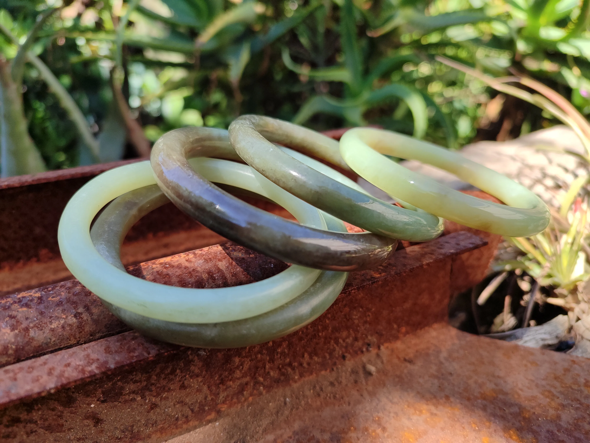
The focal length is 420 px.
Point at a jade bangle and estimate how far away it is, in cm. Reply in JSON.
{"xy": [173, 295], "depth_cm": 11.0}
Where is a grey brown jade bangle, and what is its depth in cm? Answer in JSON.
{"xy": [207, 332], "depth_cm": 11.5}
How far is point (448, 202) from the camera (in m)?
0.132
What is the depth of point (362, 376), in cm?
15.4
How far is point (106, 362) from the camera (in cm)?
11.2
